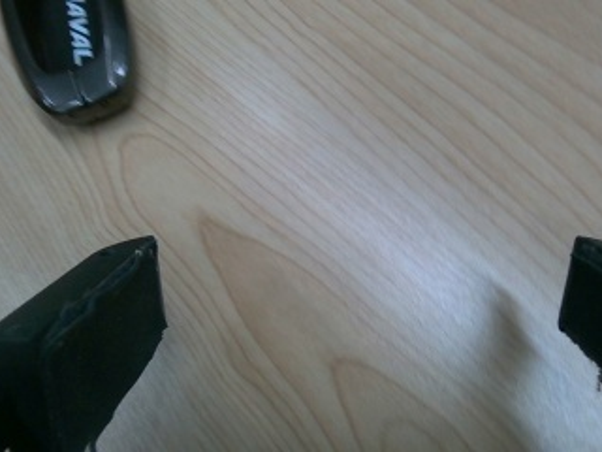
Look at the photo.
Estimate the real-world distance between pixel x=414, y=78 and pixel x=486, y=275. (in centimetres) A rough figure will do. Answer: 7 cm
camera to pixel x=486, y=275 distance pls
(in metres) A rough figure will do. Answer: 0.11 m
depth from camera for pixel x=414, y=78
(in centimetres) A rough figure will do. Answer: 14 cm
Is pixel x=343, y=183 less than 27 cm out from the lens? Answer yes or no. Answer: Yes
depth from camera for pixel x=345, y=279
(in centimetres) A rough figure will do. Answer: 12 cm
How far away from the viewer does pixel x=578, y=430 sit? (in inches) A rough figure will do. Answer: 4 in
